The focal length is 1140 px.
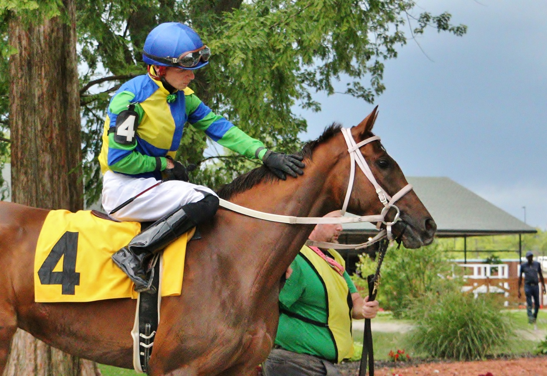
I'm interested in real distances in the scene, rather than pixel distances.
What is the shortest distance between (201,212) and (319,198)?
82 centimetres

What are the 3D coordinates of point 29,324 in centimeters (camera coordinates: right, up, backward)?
(-139, -78, -648)

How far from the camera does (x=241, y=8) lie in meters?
16.0

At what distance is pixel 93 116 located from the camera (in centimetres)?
1616

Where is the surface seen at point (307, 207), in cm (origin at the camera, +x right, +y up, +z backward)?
(20, -12, -664)

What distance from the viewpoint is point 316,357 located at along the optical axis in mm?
7898

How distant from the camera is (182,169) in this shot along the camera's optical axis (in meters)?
7.04

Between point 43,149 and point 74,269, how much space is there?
18.4ft

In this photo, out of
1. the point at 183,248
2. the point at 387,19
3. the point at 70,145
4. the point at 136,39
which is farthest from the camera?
the point at 387,19

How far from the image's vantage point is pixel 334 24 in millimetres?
13914

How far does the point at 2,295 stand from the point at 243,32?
6.69 metres

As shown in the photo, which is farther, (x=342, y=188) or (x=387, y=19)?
(x=387, y=19)

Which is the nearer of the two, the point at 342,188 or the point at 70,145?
the point at 342,188

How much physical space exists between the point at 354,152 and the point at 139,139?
1263 millimetres

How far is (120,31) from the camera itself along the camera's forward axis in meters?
16.7

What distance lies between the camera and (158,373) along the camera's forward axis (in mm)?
6039

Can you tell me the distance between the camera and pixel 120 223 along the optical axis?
255 inches

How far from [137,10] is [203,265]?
27.3ft

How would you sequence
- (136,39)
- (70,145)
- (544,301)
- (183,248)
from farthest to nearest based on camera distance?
(544,301) > (136,39) > (70,145) > (183,248)

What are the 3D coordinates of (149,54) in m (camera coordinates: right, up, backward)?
(-0.73, 0.79, -6.70)

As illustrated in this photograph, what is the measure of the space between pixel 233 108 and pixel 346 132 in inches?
339

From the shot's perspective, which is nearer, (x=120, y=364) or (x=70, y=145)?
(x=120, y=364)

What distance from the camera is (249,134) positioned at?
14.3 metres
